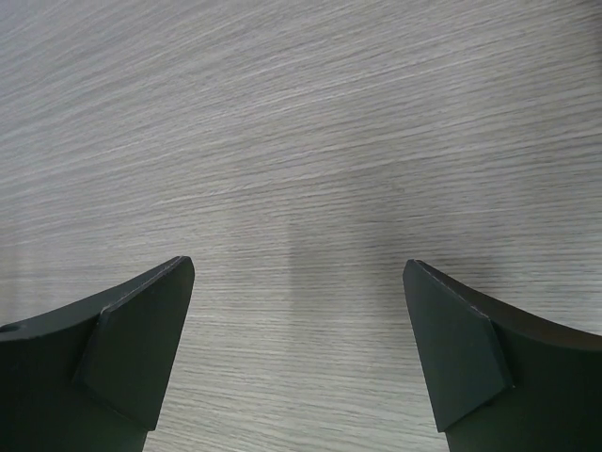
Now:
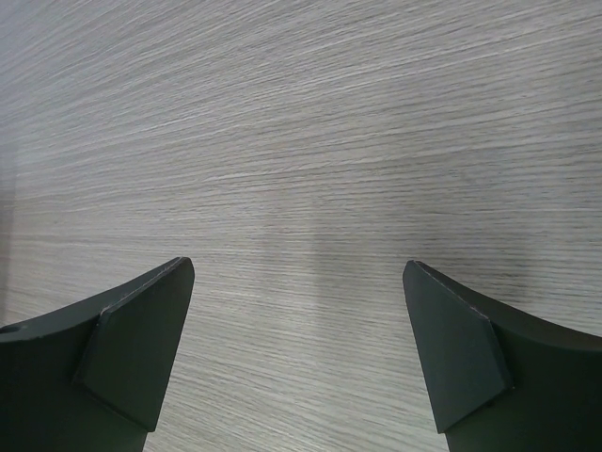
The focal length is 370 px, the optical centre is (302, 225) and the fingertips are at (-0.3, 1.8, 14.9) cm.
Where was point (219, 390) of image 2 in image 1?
[178, 416]
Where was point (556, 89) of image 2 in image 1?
[465, 105]
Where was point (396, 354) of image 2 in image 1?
[347, 359]
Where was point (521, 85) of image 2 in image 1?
[436, 102]
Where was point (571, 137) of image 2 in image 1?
[481, 146]
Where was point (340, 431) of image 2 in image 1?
[299, 443]
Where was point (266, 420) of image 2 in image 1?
[226, 441]
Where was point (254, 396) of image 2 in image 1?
[213, 419]
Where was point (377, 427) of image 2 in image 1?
[334, 434]
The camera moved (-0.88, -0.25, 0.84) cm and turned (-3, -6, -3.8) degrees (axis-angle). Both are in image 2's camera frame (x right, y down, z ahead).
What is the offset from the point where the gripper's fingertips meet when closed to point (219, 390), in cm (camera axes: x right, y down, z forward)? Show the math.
Same point in image 1: (178, 416)
Lens distortion: small, but there's too little parallax to triangulate reliably
Depth by eye ≈ 25.9 cm
Right of the camera = (x − centre x) × depth / focal length = (219 − 302) × 25.9 / 370 = -5.8 cm
Down from the camera = (y − centre y) × depth / focal length = (390 − 225) × 25.9 / 370 = 11.6 cm
From the fingertips = (right, down, depth) − fingertips = (-5.8, 11.6, 25.9) − (-0.3, 1.8, 14.9) = (-5.5, 9.8, 11.0) cm
Would closing now pinch that exact spot? no
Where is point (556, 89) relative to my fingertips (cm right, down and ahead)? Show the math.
Same point in image 1: (465, 105)
Lens distortion: small
Without the rotation = (465, 105) rotated by (3, 6, 3.8) degrees = (526, 89)
Disparity in x = 526 − 556 = -30 px
Pixels from centre = 526 − 302 = 224 px
Depth = (focal length × move right − pixels from centre × move ahead) / disparity = (370 × (-0.88) − 224 × 0.84) / (-30) = (-325.6 − 188.16) / (-30) = -513.76 / (-30) = 17.1 cm
Right of the camera ≈ 11.9 cm
Down from the camera ≈ -6.4 cm
From the fingertips = (right, down, depth) − fingertips = (11.9, -6.4, 17.1) − (-0.3, 1.8, 14.9) = (12.2, -8.2, 2.2) cm
Would closing now pinch that exact spot? no
